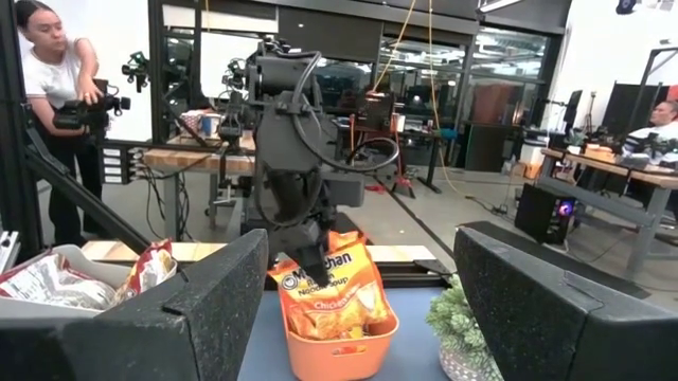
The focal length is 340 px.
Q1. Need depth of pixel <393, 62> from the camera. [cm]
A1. 446.5 centimeters

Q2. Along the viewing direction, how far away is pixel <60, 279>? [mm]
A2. 489 millimeters

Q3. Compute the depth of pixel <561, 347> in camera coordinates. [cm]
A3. 6.4 centimeters

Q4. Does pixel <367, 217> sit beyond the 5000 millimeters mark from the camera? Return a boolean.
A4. false

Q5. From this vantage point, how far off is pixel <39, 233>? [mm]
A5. 528 millimeters

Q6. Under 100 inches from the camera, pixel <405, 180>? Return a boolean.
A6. false

